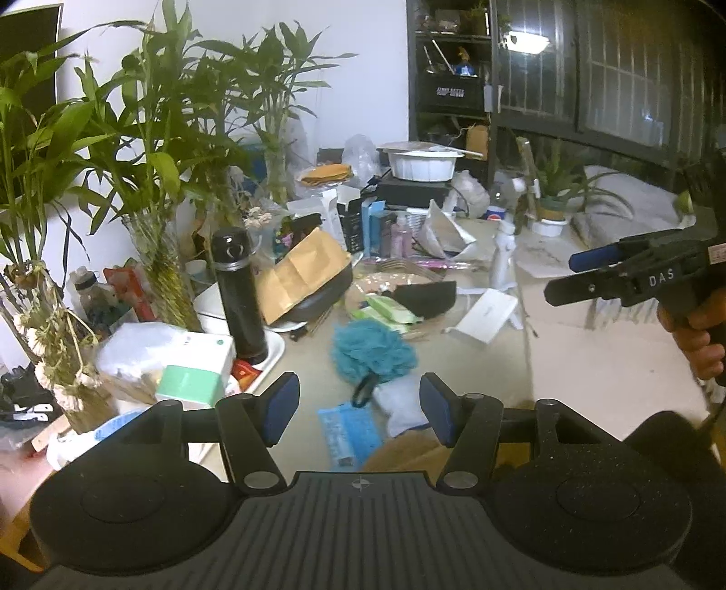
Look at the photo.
Say how far the white soft pouch at (399, 406) is from the white box at (488, 311). No need to be exact. roughly 12 inches
What's the additional depth of the spot at pixel (563, 185) compared with the white soft pouch at (399, 406)? No need to be exact. roughly 42 inches
What's the depth to the spot at pixel (328, 262)? No need to be exact. roughly 25 inches
Looking at this photo, would you say the spot at pixel (492, 198) is nearer to the camera than the white box at (488, 311)? Reply YES or NO. NO
Say whether the blue packet at (347, 434) is located less than 30 inches from the camera that shot this. Reply YES or NO. YES
Which is closer to where the photo was taken from, the spot at pixel (419, 486) or the teal bath pouf at (372, 352)? the spot at pixel (419, 486)
Distance, the teal bath pouf at (372, 352) to the blue packet at (347, 434)? No need to be exact. roughly 5 inches
What's the depth of the spot at pixel (431, 195) in this frame? No need to be exact. roughly 37 inches
